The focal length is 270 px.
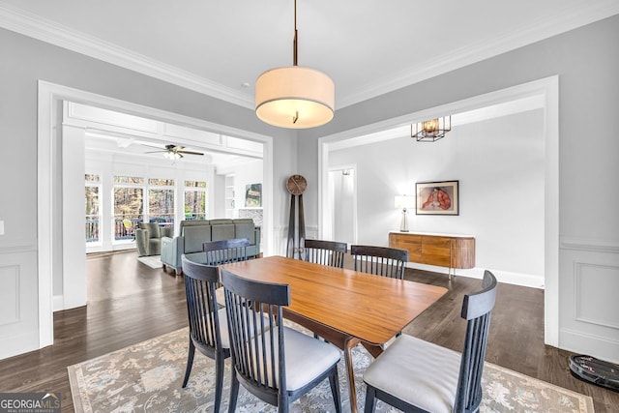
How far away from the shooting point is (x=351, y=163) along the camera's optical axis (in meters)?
6.54

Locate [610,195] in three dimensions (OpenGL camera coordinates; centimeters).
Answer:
(232, 8, -208)

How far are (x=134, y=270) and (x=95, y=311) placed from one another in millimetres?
2217

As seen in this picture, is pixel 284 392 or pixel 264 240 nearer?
pixel 284 392

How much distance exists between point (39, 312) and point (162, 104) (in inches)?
89.0

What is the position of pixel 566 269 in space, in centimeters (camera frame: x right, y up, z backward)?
(214, -52, -225)

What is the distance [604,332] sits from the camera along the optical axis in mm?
2102

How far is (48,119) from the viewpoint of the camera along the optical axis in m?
2.36

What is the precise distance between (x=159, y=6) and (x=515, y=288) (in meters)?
5.38

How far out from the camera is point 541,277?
13.2 ft

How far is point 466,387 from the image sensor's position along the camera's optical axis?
1.02 meters

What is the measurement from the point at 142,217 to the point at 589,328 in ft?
30.9

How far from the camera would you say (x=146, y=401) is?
1.70m

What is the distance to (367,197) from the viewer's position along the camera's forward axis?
20.4 feet

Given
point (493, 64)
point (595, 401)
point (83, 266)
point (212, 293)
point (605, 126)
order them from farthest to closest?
point (83, 266), point (493, 64), point (605, 126), point (595, 401), point (212, 293)

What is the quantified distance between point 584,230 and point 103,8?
4213 mm

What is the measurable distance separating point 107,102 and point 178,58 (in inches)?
32.2

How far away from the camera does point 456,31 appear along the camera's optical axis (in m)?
2.38

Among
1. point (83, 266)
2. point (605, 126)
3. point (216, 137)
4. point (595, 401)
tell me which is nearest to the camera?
point (595, 401)

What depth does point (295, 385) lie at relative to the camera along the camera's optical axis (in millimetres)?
1214

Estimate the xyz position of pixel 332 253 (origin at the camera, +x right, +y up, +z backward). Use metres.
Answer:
(0.21, -0.45, -2.55)

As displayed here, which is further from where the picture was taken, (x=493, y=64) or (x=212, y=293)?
(x=493, y=64)

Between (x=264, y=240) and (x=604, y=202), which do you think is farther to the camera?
(x=264, y=240)
